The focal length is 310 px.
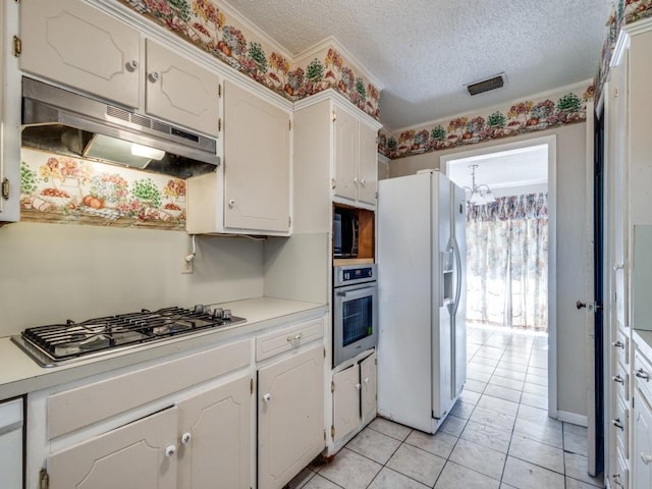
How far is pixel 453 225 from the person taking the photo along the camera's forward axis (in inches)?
94.2

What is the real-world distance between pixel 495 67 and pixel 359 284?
1.86 metres

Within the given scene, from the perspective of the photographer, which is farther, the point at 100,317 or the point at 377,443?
the point at 377,443

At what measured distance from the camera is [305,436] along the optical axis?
5.61ft

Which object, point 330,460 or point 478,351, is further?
point 478,351

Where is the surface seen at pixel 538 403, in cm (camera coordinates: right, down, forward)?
(181, 136, 262)

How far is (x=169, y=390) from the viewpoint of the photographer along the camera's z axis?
1.12m

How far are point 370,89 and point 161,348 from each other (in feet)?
7.34

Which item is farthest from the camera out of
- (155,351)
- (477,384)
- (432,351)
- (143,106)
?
(477,384)

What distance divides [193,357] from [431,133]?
9.52 feet

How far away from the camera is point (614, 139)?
145 centimetres

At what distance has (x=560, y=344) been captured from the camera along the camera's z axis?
94.5 inches

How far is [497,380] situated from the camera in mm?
3117

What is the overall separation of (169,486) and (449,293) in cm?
203

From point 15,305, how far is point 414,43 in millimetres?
2473

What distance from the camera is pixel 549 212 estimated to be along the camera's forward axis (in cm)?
247

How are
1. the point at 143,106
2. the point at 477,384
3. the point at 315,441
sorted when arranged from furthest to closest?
the point at 477,384 → the point at 315,441 → the point at 143,106

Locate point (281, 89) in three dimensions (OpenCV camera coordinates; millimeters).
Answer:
(-304, -1065, 2107)

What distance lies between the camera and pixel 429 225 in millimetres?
2137

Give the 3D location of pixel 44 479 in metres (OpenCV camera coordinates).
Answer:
(-0.78, 0.65, 0.85)

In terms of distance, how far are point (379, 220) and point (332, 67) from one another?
3.59 ft

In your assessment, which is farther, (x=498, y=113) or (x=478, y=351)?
(x=478, y=351)

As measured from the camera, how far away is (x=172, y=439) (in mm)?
1116
